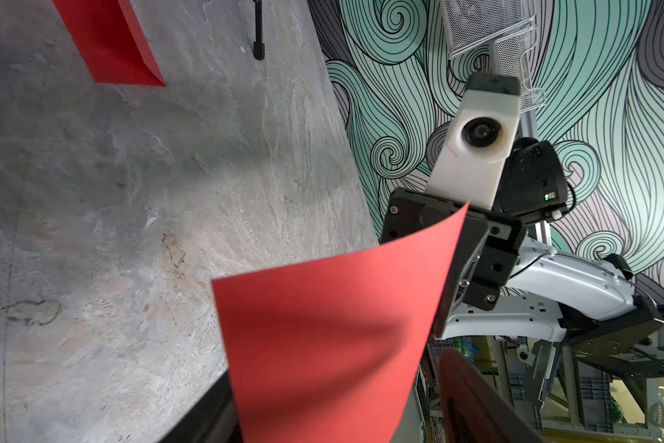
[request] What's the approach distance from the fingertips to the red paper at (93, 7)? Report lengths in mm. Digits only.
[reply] 203
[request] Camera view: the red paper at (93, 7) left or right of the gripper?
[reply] left
